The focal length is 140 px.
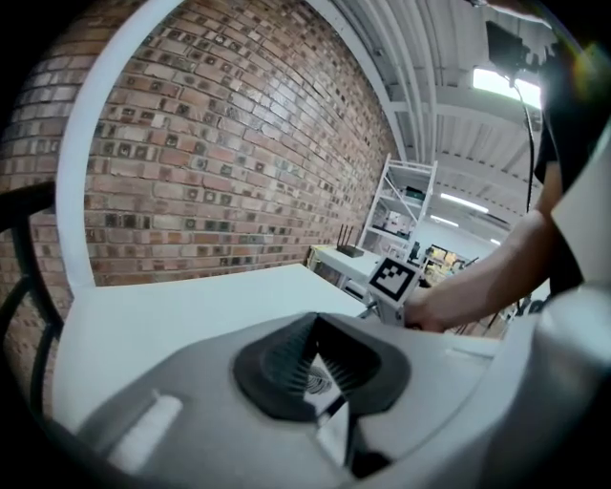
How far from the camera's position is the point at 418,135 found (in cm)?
159.3

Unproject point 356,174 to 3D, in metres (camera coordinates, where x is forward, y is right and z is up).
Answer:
(1.229, 0.444, 0.637)

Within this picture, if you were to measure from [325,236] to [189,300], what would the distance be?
1.047 m

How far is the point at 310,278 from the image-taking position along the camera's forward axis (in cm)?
59.5

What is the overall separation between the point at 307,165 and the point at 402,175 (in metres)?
1.532

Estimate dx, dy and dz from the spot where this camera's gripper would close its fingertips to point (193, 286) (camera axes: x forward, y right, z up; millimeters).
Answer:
(216, -330, -68)

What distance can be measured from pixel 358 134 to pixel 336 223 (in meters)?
0.824

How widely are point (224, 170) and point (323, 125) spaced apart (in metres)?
0.675

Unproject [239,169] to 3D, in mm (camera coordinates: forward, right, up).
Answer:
(553, -306, 320)

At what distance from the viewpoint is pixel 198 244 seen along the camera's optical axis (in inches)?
21.18

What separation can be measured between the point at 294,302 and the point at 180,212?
0.549m

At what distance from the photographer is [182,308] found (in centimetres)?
24.8

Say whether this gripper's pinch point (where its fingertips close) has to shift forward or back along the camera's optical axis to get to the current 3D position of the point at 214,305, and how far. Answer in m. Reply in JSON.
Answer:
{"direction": "forward", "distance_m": 0.189}

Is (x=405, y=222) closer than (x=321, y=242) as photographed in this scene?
No

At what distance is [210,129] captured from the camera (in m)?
0.401

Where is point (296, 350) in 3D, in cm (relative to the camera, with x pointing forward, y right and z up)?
(7.6, -0.8, -6.7)

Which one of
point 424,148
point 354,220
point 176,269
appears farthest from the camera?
point 424,148

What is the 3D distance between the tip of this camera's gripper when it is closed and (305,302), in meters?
0.350

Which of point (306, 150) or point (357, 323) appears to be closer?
point (357, 323)

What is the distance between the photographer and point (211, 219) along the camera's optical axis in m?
0.547

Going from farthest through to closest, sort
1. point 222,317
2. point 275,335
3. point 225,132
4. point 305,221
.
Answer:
point 305,221 → point 225,132 → point 222,317 → point 275,335

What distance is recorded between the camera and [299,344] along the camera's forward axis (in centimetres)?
7.9

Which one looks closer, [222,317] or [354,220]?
[222,317]

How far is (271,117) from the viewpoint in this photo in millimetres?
543

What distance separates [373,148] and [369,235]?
1.169 meters

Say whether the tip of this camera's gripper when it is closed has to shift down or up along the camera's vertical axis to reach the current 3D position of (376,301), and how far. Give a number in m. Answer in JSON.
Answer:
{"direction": "down", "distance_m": 0.037}

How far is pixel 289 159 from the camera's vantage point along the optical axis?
0.709m
